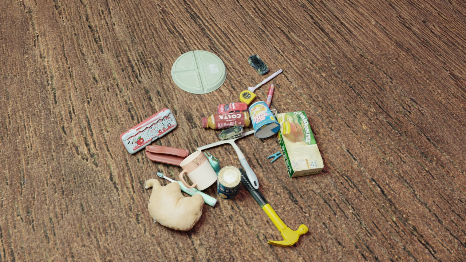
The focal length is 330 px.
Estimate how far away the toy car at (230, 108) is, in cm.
127.7
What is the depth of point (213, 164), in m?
1.11
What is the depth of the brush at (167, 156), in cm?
114.3
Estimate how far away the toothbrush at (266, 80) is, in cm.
137.9
